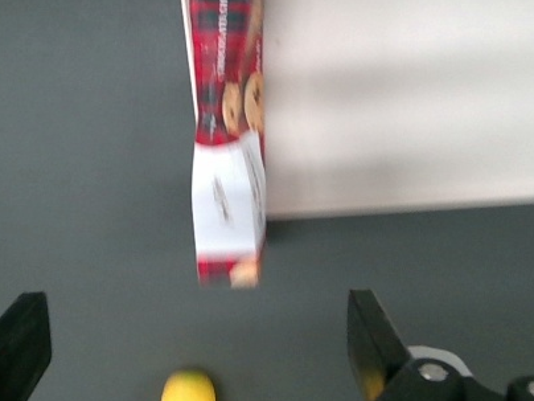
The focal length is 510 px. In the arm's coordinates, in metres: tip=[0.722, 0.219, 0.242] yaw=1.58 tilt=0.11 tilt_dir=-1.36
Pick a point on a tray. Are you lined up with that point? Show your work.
Tray: pixel (467, 16)
Going straight down, the gripper lands at: (237, 170)
Gap right in the image: about 0.156 m
Gap up in the image: about 0.091 m
Image right, in the arm's axes = (cos(yaw), sin(yaw)) = (cos(1.58), sin(1.58)) = (-0.009, 1.000)
Image up, in the arm's axes = (-sin(yaw), cos(yaw)) = (-1.000, -0.009)
Move = gap right * image right + gap up * image up = 0.156 * (-0.009, 1.000) + 0.091 * (-1.000, -0.009) = (-0.092, 0.155) m
Goal = tip + move = (0.722, 0.219) + (-0.092, 0.155) = (0.630, 0.374) m
Length of the move = sqrt((-0.092)^2 + 0.155^2) = 0.180 m
Lined up (within 0.02 m)? 0.180 >= 0.02, so no
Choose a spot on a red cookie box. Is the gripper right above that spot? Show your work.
Red cookie box: pixel (225, 88)
Going straight down, the gripper lands at: (237, 170)
Gap right in the image: about -0.006 m
Gap up in the image: about 0.051 m
Image right, in the arm's axes = (cos(yaw), sin(yaw)) = (cos(1.58), sin(1.58)) = (-0.009, 1.000)
Image up, in the arm's axes = (-sin(yaw), cos(yaw)) = (-1.000, -0.009)
Move = gap right * image right + gap up * image up = -0.006 * (-0.009, 1.000) + 0.051 * (-1.000, -0.009) = (-0.051, -0.006) m
Goal = tip + move = (0.722, 0.219) + (-0.051, -0.006) = (0.671, 0.213) m
Length of the move = sqrt((-0.051)^2 + (-0.006)^2) = 0.051 m
Lined up (within 0.02 m)? 0.051 >= 0.02, so no
